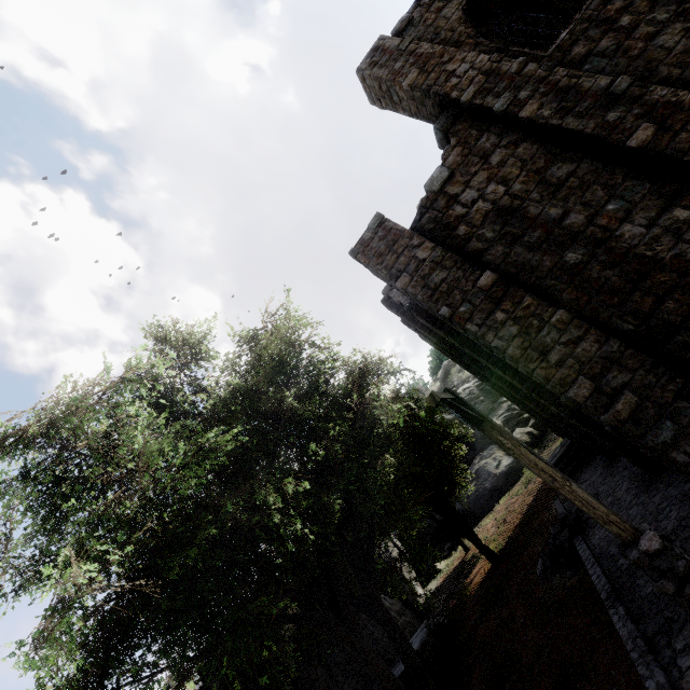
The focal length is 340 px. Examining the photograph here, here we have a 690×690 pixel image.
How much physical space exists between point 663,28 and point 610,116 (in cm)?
244

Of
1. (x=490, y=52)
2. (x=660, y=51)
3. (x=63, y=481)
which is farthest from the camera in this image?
(x=490, y=52)

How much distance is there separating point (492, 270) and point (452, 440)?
854 inches

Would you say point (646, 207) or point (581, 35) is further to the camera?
point (581, 35)

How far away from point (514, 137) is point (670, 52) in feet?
10.3

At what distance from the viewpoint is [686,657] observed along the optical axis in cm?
484

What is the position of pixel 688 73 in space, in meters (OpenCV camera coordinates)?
(6.92, -5.47, 6.96)

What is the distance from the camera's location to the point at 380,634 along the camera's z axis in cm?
1641

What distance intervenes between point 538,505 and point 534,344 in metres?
16.2

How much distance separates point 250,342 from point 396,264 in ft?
15.1

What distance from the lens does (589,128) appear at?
7.26 m

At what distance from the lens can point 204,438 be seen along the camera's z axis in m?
5.85

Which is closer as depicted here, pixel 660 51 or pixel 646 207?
pixel 646 207

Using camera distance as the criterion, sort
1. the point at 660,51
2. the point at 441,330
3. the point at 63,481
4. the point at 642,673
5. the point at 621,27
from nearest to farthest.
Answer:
the point at 642,673 → the point at 63,481 → the point at 660,51 → the point at 621,27 → the point at 441,330

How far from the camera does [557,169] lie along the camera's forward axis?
7695mm

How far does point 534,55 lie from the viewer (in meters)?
8.52

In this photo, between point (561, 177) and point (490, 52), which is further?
point (490, 52)

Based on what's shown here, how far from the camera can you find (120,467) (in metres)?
7.05

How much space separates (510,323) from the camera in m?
7.23

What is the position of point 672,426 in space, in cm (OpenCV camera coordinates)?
(551, 137, 581)

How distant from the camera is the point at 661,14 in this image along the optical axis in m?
7.45

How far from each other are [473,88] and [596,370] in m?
7.40

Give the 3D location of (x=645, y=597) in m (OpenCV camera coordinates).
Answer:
(5.62, 4.73, 6.46)
